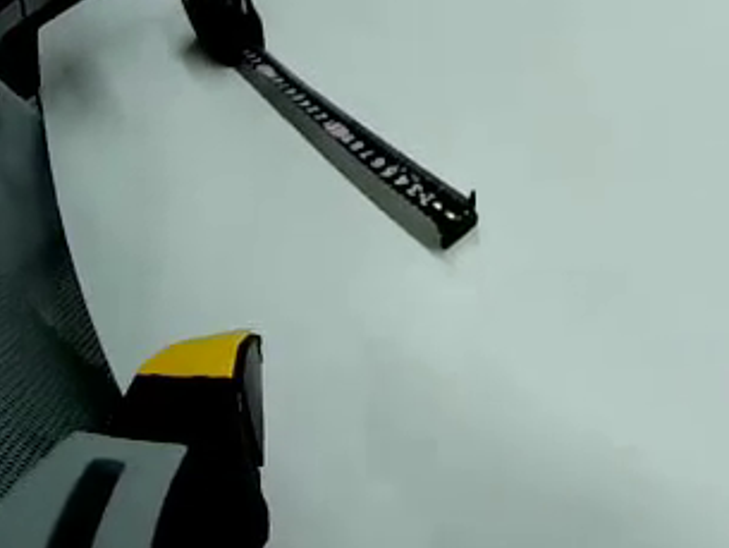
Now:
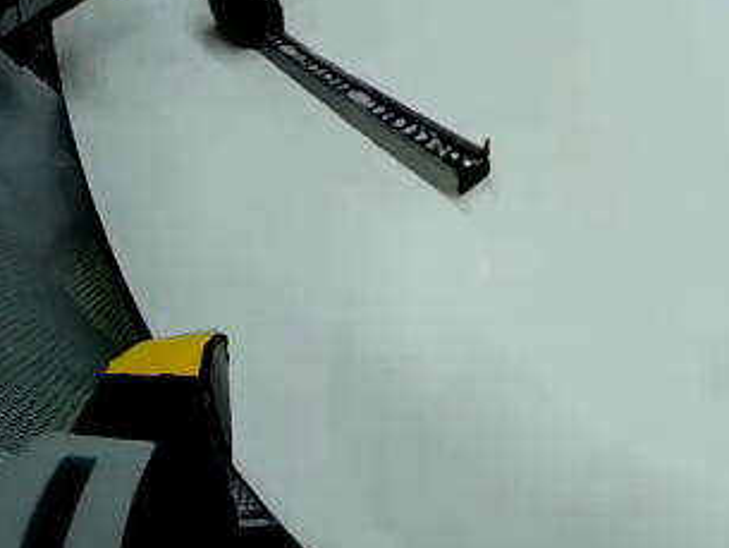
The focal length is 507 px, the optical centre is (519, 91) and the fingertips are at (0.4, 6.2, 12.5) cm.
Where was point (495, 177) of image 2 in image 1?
[481, 229]
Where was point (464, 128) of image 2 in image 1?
[451, 166]
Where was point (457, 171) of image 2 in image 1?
[439, 224]
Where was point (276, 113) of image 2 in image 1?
[253, 142]
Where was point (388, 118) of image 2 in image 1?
[367, 157]
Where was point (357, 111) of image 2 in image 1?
[335, 146]
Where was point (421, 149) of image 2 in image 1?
[401, 196]
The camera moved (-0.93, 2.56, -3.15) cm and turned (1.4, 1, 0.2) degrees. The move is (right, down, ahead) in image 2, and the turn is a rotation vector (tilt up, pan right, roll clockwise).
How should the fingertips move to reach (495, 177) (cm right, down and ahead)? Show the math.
Match in image 1: (481, 229)
Lens distortion: small
Without the rotation = (481, 229) rotated by (-1.4, -1, -0.2) degrees = (472, 243)
Disparity in y = 243 - 177 = 66 px
Pixels from centre = 243 - 91 = 152 px
Depth = (focal length * move down - pixels from centre * move ahead) / disparity = (507 * 2.56 - 152 * (-3.15)) / 66 = (1297.92 - (-478.8)) / 66 = 1776.72 / 66 = 26.9 cm
Right of the camera = (x - centre x) * depth / focal length = (495 - 519) * 26.9 / 507 = -1.3 cm
Down from the camera = (y - centre y) * depth / focal length = (177 - 91) * 26.9 / 507 = 4.6 cm
Offset = (right, down, depth) - fingertips = (-1.3, 4.6, 26.9) - (0.4, 6.2, 12.5) = (-1.7, -1.6, 14.4) cm
Between the fingers? no
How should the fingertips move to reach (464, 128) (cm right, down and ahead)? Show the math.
Match in image 1: (451, 166)
Lens distortion: small
Without the rotation = (451, 166) rotated by (-1.4, -1, -0.2) degrees = (442, 179)
Disparity in y = 179 - 128 = 51 px
Pixels from centre = 179 - 91 = 88 px
Depth = (focal length * move down - pixels from centre * move ahead) / disparity = (507 * 2.56 - 88 * (-3.15)) / 51 = (1297.92 - (-277.2)) / 51 = 1575.12 / 51 = 30.9 cm
Right of the camera = (x - centre x) * depth / focal length = (464 - 519) * 30.9 / 507 = -3.4 cm
Down from the camera = (y - centre y) * depth / focal length = (128 - 91) * 30.9 / 507 = 2.3 cm
Offset = (right, down, depth) - fingertips = (-3.4, 2.3, 30.9) - (0.4, 6.2, 12.5) = (-3.8, -3.9, 18.4) cm
Between the fingers? no
